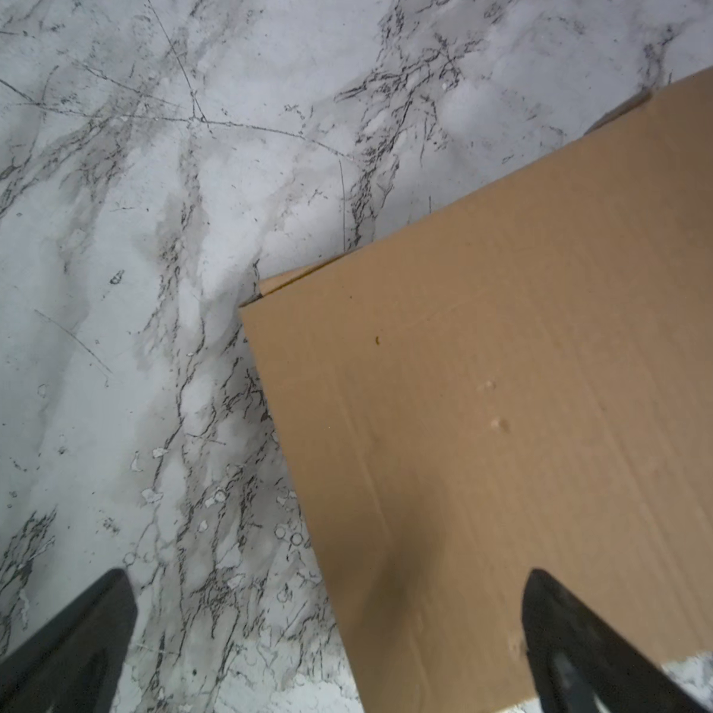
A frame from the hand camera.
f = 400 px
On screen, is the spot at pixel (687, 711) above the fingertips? no
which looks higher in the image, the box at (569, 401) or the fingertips the box at (569, 401)
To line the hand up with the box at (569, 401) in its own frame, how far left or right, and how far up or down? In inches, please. 3.0 inches right, 0.9 inches up
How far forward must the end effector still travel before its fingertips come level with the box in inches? ~1.6 inches
